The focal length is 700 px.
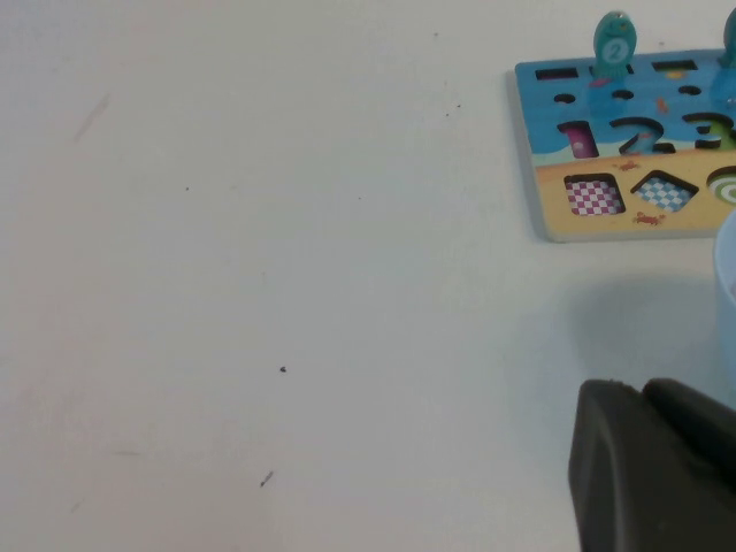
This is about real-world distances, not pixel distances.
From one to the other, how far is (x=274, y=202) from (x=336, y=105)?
0.11 metres

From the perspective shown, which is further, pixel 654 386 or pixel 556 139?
pixel 556 139

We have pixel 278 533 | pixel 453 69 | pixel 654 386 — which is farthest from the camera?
pixel 453 69

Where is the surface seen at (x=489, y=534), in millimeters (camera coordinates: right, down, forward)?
(38, 81, 227)

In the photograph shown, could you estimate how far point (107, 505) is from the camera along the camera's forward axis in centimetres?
25.0

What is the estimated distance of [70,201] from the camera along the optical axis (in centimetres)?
40.5

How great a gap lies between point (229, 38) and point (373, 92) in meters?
0.16

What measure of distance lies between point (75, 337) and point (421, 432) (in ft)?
0.55

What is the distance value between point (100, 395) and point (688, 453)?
0.25 meters

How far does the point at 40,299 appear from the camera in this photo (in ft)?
1.12

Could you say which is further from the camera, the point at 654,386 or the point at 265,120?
the point at 265,120

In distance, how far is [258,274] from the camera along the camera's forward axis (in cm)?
33.8

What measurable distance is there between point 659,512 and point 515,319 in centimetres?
22.8

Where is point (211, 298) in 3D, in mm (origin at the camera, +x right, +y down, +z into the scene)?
(-75, 7, 329)

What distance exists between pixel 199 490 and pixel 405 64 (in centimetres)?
34.6

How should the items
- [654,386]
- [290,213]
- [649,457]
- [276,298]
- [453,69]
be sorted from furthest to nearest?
[453,69], [290,213], [276,298], [654,386], [649,457]

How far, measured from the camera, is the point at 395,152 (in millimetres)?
409

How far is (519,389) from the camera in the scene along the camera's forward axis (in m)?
0.27

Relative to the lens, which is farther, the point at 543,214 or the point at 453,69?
the point at 453,69

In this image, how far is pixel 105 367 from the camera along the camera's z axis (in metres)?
0.30

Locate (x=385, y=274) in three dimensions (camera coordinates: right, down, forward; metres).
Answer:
(0.008, -0.004, 0.328)

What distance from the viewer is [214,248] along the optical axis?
35.7 cm

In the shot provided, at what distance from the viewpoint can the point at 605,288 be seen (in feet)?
1.00
